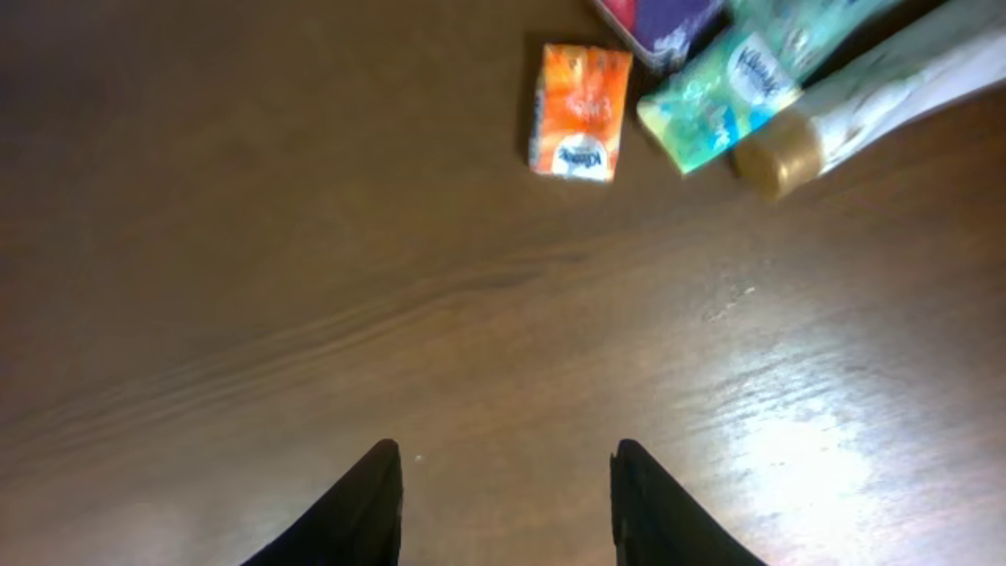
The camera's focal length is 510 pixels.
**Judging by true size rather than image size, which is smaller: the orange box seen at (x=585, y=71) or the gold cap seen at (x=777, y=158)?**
the gold cap

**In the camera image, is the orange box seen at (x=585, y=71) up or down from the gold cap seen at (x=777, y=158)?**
up

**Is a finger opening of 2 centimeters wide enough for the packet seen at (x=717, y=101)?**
no

